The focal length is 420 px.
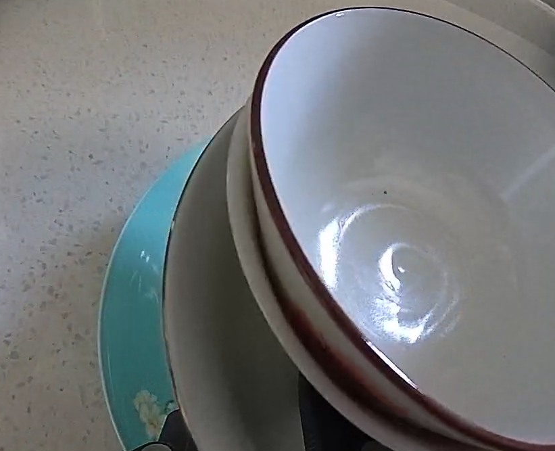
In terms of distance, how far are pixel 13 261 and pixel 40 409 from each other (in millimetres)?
77

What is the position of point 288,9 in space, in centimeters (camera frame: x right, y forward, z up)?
(1.1, 36.0, 20.5)

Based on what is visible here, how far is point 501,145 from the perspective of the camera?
0.13 meters

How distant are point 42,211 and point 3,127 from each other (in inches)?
3.12

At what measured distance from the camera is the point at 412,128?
0.410 feet

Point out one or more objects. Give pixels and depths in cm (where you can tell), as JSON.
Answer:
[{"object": "teal flowered plate", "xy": [131, 333], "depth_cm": 13.8}, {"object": "white plate", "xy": [226, 374]}]

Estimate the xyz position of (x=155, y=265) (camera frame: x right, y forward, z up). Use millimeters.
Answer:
(-46, 154, -14)

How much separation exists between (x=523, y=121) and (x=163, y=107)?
208mm

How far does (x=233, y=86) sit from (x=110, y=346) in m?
0.20

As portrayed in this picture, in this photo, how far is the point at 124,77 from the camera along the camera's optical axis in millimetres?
266

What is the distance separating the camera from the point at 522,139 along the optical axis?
13.0 cm

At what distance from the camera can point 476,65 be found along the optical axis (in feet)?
0.40

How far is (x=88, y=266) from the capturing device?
0.630ft

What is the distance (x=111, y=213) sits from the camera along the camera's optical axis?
21.0 cm

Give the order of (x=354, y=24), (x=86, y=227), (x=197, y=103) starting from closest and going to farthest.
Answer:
(x=354, y=24)
(x=86, y=227)
(x=197, y=103)

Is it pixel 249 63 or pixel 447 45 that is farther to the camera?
pixel 249 63

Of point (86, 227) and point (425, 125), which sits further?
point (86, 227)

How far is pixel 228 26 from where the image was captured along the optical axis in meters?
0.32
